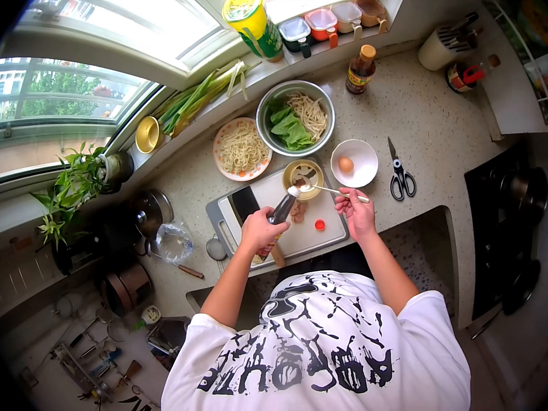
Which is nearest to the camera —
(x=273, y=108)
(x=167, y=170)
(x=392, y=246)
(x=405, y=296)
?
(x=405, y=296)

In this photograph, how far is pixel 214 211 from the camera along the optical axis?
29.51 inches

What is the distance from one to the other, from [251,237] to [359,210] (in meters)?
0.27

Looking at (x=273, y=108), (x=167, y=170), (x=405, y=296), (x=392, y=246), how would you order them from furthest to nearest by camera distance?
(x=392, y=246) → (x=167, y=170) → (x=273, y=108) → (x=405, y=296)

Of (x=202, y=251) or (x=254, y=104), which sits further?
(x=202, y=251)

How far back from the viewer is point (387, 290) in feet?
1.33

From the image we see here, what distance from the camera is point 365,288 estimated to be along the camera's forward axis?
487 millimetres

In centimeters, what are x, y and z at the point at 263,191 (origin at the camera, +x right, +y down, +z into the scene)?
(-3.5, -4.5, 68.9)

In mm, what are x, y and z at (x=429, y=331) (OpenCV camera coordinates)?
(259, 220, 238)

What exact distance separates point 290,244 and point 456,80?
0.81m

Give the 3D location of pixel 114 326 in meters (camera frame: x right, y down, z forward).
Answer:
(-0.901, 0.674, 0.772)

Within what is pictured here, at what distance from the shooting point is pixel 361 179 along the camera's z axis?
563mm

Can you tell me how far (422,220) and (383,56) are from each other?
114.6 cm

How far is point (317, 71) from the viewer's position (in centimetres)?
52.0

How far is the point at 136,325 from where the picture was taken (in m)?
0.85

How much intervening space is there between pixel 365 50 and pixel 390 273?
0.49 m

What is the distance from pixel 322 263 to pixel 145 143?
0.72m

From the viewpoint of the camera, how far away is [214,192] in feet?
2.46

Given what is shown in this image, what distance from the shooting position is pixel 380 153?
0.57 meters

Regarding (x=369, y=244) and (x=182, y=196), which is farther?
(x=182, y=196)

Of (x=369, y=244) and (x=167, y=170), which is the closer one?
(x=369, y=244)

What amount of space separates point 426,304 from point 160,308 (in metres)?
1.33

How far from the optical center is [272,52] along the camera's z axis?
0.38 meters
